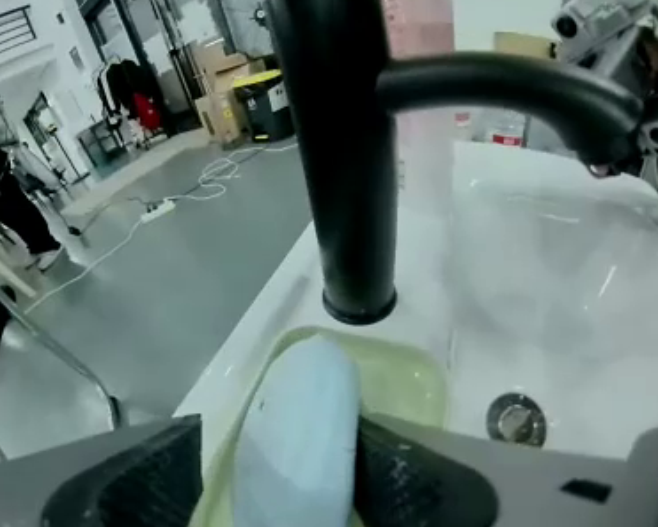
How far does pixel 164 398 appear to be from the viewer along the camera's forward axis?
621mm

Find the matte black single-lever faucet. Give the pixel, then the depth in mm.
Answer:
[348, 146], 90 mm

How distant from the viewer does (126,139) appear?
334.7cm

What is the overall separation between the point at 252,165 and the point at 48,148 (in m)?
4.675

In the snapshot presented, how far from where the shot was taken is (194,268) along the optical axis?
1.052 metres

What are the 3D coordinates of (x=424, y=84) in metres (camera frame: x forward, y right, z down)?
(0.075, 0.031, -0.055)

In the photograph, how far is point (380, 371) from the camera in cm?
13.7

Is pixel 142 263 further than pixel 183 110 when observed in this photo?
No

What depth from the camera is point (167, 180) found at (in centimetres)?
199.6

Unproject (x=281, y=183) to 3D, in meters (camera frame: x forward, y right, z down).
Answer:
(1.549, -0.275, -0.480)

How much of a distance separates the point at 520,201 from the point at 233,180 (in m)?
1.757

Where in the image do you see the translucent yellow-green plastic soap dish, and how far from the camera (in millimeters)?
[414,373], 136 millimeters

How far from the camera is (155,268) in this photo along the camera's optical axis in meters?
1.094

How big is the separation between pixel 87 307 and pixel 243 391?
1.373 m

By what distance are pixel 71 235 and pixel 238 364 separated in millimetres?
2563

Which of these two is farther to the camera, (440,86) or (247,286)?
(247,286)

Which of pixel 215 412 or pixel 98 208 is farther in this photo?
pixel 98 208

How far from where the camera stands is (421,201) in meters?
0.233

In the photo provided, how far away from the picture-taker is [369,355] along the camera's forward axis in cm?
14.1
